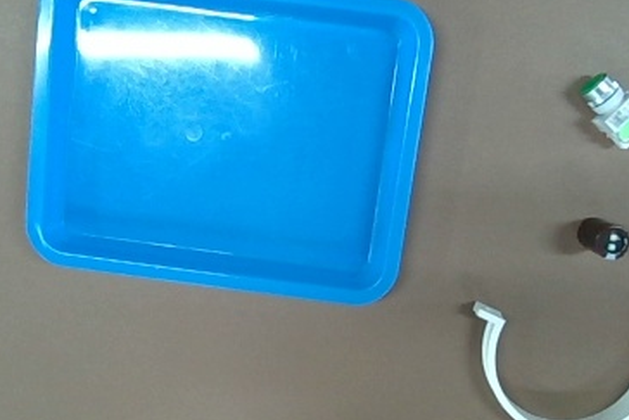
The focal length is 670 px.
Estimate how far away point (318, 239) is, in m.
0.612
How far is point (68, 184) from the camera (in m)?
0.609
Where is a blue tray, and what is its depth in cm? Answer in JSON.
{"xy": [225, 123], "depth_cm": 59.7}
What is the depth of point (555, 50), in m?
0.577
